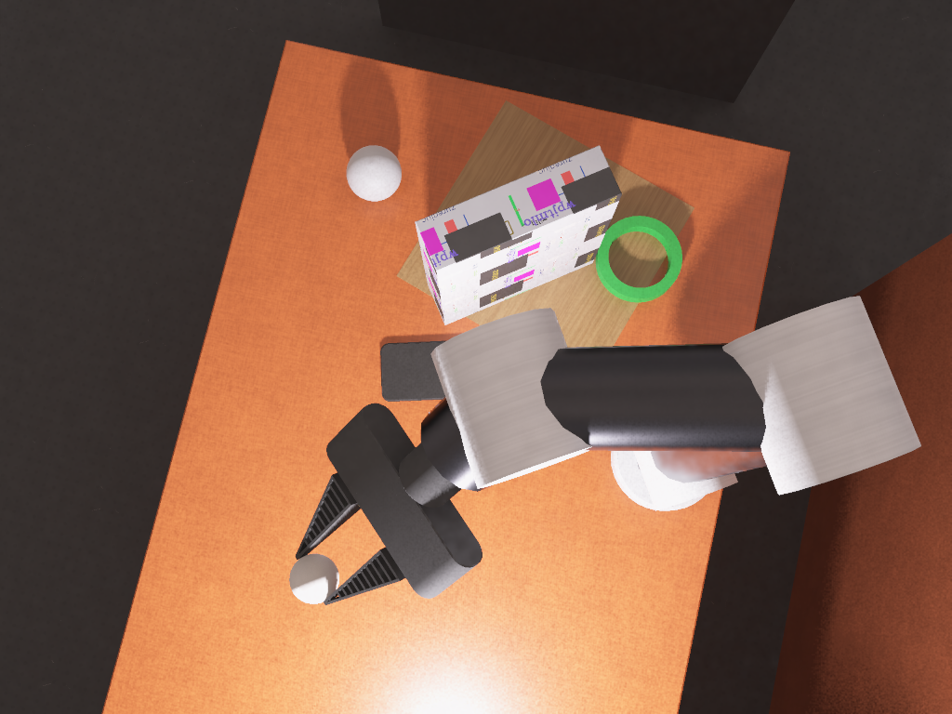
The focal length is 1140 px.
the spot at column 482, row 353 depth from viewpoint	0.78 m
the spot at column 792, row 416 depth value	0.71 m
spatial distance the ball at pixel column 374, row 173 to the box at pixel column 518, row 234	0.31 m
